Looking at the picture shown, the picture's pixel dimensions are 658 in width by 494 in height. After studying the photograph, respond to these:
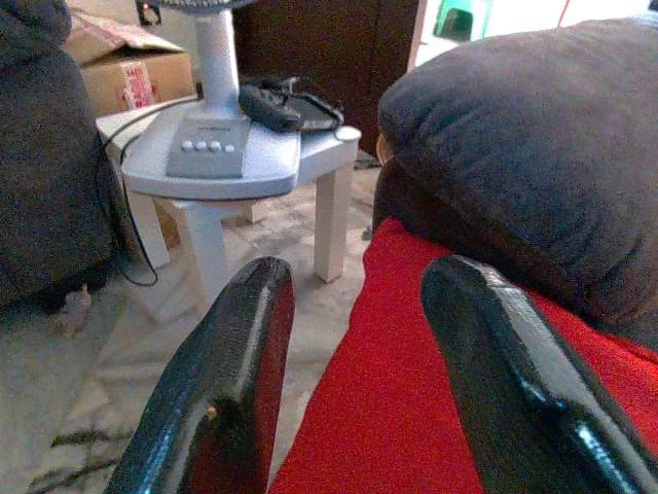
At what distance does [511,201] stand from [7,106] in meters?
0.693

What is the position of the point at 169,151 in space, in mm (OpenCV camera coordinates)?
(-222, -129, 559)

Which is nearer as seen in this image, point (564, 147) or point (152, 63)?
point (564, 147)

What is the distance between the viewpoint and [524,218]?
0.978ft

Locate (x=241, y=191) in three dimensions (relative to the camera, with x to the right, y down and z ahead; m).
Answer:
(-0.122, -0.074, 0.552)

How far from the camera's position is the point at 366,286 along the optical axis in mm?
390

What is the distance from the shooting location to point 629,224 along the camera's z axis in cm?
27.5

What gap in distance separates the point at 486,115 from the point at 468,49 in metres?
0.099

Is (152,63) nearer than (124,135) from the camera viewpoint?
No

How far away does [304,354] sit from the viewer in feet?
2.620

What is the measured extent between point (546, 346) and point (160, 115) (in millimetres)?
716

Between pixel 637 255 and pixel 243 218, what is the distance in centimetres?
93.3

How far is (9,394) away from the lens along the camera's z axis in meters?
0.718

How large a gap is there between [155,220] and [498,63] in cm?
73.2

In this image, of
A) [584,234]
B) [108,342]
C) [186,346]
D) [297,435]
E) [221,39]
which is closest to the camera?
[186,346]

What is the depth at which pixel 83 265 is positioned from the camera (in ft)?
2.670

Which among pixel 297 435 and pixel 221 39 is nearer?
pixel 297 435

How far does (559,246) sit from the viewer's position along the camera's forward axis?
291 mm

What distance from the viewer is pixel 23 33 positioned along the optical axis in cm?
55.5

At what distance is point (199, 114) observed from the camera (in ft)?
2.058

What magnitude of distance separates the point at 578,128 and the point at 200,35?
0.503m

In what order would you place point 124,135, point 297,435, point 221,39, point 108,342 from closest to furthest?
point 297,435 < point 221,39 < point 124,135 < point 108,342

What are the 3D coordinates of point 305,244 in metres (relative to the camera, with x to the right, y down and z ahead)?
(-0.066, -0.006, 1.027)
